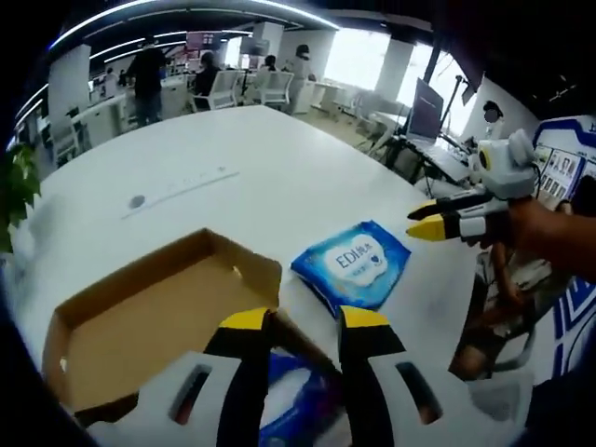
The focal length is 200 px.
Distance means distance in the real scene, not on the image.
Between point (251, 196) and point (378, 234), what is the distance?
0.248m

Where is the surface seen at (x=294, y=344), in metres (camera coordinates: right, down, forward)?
(-0.009, 0.105, 0.146)

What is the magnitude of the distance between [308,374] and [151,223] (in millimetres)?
339

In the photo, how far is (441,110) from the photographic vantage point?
65.0 cm

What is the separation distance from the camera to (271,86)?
2.356 metres

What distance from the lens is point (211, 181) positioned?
0.386m

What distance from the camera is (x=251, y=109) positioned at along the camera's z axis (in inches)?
33.60

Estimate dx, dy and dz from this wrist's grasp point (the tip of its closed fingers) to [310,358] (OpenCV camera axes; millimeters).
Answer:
(7, 68, 16)

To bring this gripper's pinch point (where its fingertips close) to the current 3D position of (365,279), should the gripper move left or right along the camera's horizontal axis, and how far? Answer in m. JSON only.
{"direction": "right", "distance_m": 0.084}

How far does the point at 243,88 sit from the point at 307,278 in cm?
382.4

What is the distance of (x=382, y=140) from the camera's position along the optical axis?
77.95 inches

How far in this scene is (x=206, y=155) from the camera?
45.8cm

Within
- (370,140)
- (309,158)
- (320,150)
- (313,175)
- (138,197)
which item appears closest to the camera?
(138,197)

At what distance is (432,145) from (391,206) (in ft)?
1.664

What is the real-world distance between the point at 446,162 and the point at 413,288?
1.879 feet

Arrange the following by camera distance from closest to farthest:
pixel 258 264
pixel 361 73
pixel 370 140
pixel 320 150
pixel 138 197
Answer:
pixel 258 264, pixel 138 197, pixel 320 150, pixel 370 140, pixel 361 73

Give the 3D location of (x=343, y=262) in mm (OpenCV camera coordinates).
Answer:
(51, 55, 260)

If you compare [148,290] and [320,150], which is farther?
[320,150]

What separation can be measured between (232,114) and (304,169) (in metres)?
0.557

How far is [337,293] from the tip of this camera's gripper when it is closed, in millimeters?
108

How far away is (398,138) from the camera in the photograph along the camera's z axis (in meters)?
0.635

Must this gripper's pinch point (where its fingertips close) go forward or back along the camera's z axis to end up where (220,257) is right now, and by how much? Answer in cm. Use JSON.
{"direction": "forward", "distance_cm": 10.8}

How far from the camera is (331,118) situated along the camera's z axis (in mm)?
3910

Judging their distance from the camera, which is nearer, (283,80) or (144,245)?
(144,245)

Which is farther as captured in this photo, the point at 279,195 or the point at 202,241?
the point at 279,195

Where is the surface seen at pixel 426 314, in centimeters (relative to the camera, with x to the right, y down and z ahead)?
(20.1, 15.4, 25.6)

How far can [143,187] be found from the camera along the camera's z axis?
0.329m
